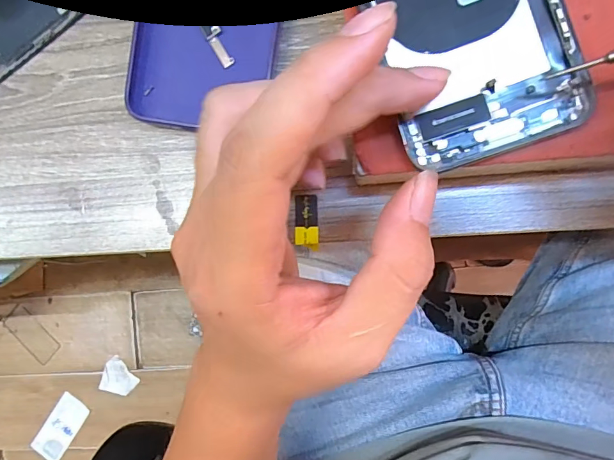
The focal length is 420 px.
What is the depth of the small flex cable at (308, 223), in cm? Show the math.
Edges: (306, 194), (306, 246)
Physical size ~ 2.6 cm
Apparent size = 246 - 194 = 52 px
Depth = focal length * physical size / apparent size = 420 * 2.6 / 52 = 21.0 cm
